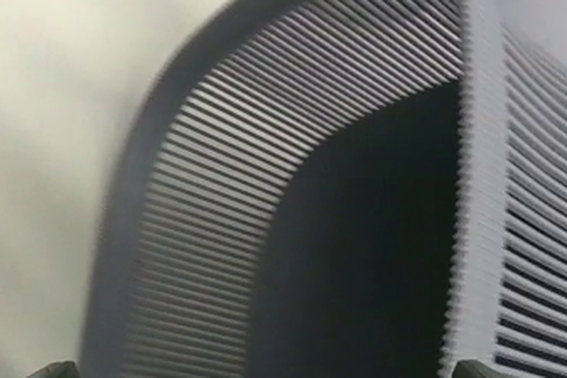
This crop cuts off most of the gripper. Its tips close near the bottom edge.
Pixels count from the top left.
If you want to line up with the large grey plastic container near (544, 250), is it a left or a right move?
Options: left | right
right
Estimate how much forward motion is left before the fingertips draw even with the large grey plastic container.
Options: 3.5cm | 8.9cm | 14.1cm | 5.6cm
5.6cm
